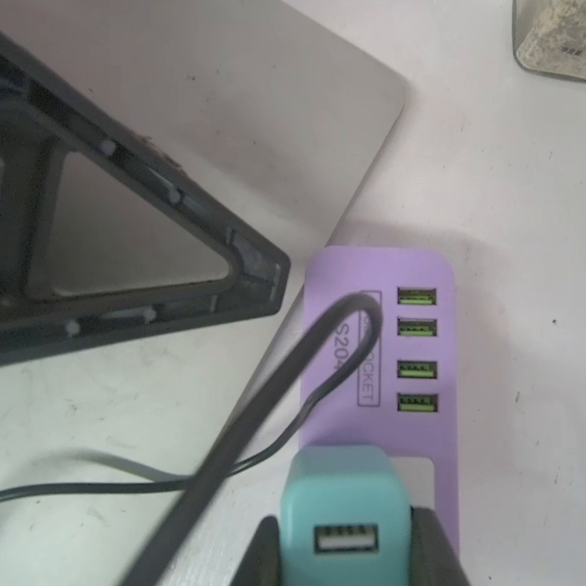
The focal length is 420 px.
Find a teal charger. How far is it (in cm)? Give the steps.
Position in the image: (343, 527)
Endpoints: (281, 552), (409, 552)
Apparent span = 409 - 281 = 128 px
Physical span ≈ 2.5 cm
Distance = focal length × physical span / apparent span = 420 × 2.5 / 128 = 8.2 cm
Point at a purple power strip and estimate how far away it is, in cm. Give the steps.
Position in the image: (356, 416)
Endpoints: (323, 399), (456, 398)
Apparent span = √((456 - 323)² + (399 - 398)²) = 133 px
Physical span ≈ 4.2 cm
Distance = focal length × physical span / apparent span = 420 × 4.2 / 133 = 13.3 cm
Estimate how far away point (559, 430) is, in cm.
17.6
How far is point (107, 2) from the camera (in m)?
0.177
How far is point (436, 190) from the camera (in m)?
0.189
